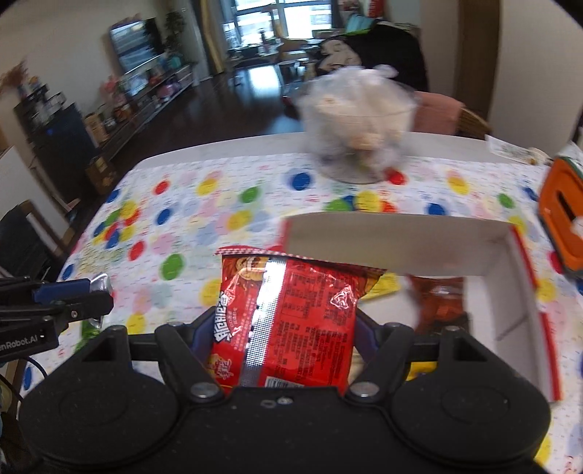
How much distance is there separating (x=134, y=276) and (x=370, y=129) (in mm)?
457

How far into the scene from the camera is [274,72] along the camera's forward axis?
11.052ft

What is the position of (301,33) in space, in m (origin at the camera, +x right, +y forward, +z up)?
(0.249, 3.499, 3.607)

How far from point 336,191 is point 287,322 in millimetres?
377

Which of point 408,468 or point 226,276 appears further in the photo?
point 226,276

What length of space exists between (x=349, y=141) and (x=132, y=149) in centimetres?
289.9

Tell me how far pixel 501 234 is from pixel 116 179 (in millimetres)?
2667

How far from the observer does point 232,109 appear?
266.4cm

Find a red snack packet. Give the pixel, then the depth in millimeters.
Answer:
(288, 321), 123 millimeters

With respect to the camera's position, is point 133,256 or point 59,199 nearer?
point 133,256

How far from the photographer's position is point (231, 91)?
3.120m

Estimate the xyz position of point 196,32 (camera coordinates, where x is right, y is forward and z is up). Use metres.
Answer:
(-1.453, 3.200, 3.522)

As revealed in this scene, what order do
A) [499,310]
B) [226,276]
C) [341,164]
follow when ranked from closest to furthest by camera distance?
[226,276]
[499,310]
[341,164]

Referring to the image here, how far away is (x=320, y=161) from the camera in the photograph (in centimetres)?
51.4

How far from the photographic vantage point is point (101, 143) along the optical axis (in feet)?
6.665

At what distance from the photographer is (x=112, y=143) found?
2133 millimetres

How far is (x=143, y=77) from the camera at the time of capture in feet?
9.240

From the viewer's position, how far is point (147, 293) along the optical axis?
38.7 centimetres
